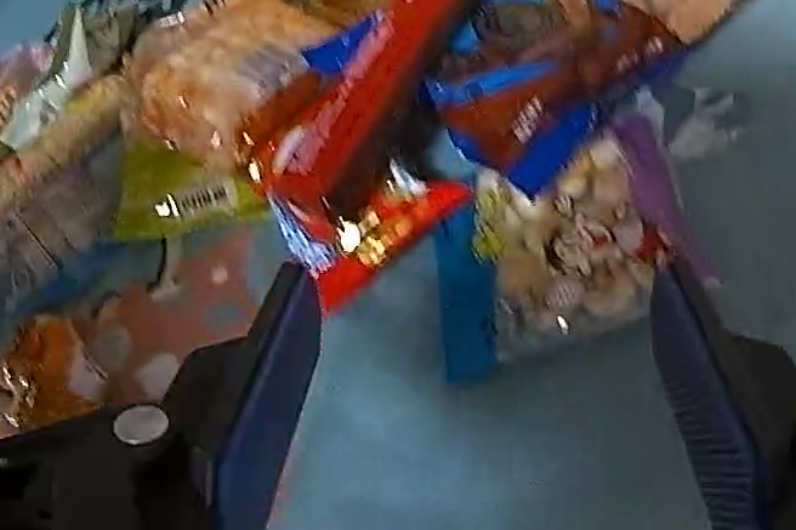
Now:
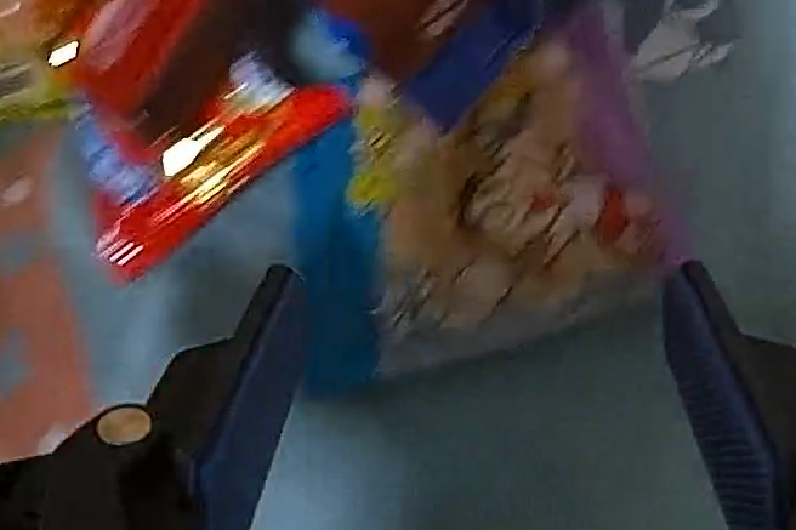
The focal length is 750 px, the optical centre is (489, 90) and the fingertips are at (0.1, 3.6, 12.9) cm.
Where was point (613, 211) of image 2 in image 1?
[650, 243]
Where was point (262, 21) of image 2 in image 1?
[407, 139]
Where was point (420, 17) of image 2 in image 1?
[513, 127]
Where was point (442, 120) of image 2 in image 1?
[532, 195]
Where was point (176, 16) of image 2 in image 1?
[344, 140]
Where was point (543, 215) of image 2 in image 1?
[602, 249]
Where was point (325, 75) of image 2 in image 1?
[453, 173]
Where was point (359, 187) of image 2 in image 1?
[478, 244]
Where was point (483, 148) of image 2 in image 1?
[561, 210]
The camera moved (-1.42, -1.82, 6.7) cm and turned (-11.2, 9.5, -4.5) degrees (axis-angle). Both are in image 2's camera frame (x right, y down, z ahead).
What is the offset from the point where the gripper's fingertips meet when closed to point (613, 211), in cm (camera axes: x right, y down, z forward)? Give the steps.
In image 1: (650, 243)
Lens distortion: small
Corrected for the turn = (650, 243) rotated by (11.2, -9.5, 4.5) degrees = (515, 99)
Parallax in y = 99 − 211 = -112 px
Pixels from centre = 99 − 90 = 9 px
Depth = (focal length × move down − pixels from centre × move ahead) ÷ parallax = (750 × (-1.82) − 9 × 6.7) ÷ (-112) = (-1365 − 60.3) ÷ (-112) = -1425.3 ÷ (-112) = 12.7 cm
Right of the camera = (x − centre x) × depth ÷ focal length = (613 − 489) × 12.7 ÷ 750 = 2.1 cm
Down from the camera = (y − centre y) × depth ÷ focal length = (211 − 90) × 12.7 ÷ 750 = 2.0 cm
Offset = (right, down, depth) − fingertips = (2.1, 2.0, 12.7) − (0.1, 3.6, 12.9) = (2.0, -1.6, -0.2) cm
Between the fingers? maybe
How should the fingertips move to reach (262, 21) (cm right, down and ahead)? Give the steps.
In image 1: (407, 139)
Lens distortion: small
Corrected for the turn = (407, 139) rotated by (11.2, -9.5, 4.5) degrees = (278, -21)
Parallax in y = -21 − 21 = -42 px
Pixels from centre = -21 − 90 = -111 px
Depth = (focal length × move down − pixels from centre × move ahead) ÷ parallax = (750 × (-1.82) − (-111) × 6.7) ÷ (-42) = (-1365 − (-743.7)) ÷ (-42) = -621.3 ÷ (-42) = 14.8 cm
Right of the camera ≈ -4.6 cm
Down from the camera ≈ -1.4 cm
Offset = (right, down, depth) − fingertips = (-4.6, -1.4, 14.8) − (0.1, 3.6, 12.9) = (-4.7, -5.0, 1.9) cm
Between the fingers? no
